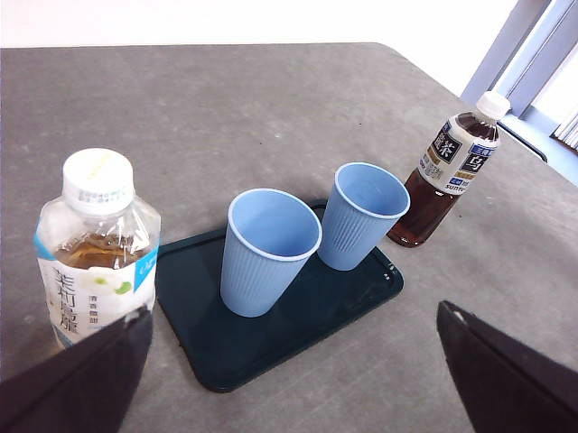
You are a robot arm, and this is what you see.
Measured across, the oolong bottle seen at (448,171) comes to 65 millimetres.
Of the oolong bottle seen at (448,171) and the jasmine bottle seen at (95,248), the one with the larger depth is the oolong bottle.
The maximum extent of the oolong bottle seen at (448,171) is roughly 215 millimetres.
